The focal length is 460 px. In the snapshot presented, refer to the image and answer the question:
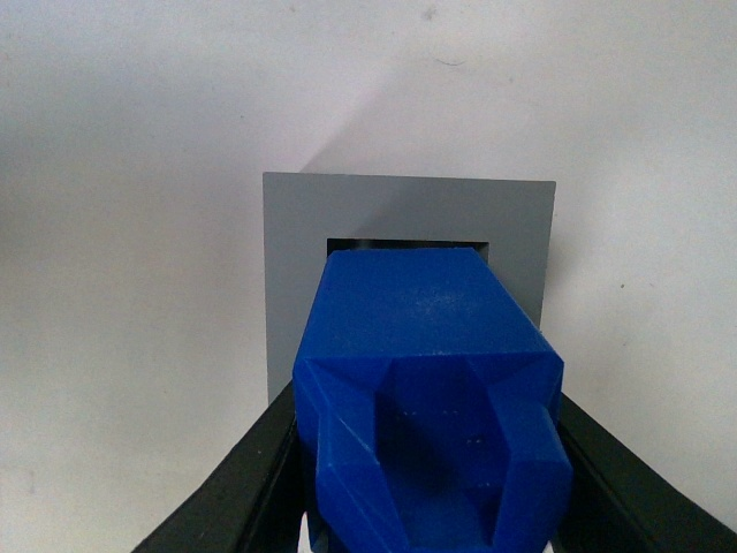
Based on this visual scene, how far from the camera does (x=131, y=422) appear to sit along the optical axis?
0.776 ft

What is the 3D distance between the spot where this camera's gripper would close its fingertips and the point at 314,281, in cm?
5.8

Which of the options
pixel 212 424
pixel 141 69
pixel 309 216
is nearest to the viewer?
pixel 309 216

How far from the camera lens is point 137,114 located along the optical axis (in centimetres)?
21.0

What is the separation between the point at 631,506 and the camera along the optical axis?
0.207 feet

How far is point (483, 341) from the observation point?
7.8 cm

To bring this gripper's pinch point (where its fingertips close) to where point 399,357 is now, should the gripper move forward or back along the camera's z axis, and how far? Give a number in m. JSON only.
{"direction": "back", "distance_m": 0.027}

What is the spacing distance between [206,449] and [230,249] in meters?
0.11

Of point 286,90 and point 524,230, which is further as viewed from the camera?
point 286,90

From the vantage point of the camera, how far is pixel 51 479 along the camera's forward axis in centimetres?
24.0

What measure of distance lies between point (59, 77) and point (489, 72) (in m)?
0.20

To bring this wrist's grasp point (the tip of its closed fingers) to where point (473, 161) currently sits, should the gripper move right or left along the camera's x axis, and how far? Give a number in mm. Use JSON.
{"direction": "right", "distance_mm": 43}

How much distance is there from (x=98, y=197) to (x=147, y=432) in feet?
0.40

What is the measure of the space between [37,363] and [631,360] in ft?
1.02

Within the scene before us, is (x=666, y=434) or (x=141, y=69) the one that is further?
(x=666, y=434)

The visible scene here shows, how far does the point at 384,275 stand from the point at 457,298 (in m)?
0.02

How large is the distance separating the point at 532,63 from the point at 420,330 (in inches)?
7.39

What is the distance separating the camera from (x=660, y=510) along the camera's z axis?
0.205 ft

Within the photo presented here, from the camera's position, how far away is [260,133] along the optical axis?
214 mm

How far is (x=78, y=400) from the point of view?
0.23 m

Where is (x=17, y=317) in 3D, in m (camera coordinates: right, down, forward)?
(-0.172, 0.017, 0.223)

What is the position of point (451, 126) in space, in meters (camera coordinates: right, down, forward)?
(0.040, -0.075, 0.219)

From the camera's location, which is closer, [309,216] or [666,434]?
[309,216]

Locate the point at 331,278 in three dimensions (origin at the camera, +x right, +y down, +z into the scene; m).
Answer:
(-0.009, -0.001, 0.110)

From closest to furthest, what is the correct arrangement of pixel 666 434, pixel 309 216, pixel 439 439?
pixel 439 439, pixel 309 216, pixel 666 434

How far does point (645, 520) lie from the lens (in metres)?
0.06

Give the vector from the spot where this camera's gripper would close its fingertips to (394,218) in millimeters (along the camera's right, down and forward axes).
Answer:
(0, -42, 43)
